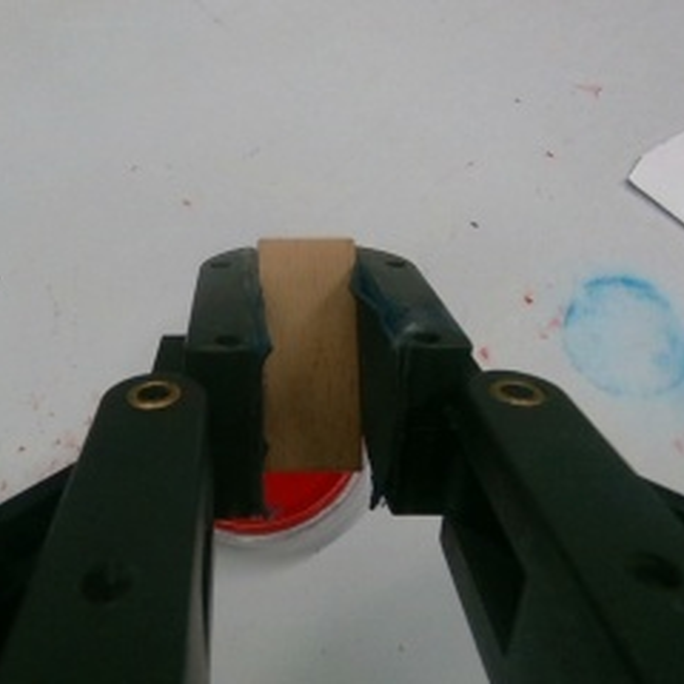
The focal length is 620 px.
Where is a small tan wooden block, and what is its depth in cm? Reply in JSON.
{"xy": [309, 349], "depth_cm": 10.0}
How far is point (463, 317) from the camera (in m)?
0.231
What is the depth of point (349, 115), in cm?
27.5
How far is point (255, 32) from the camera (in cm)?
30.1
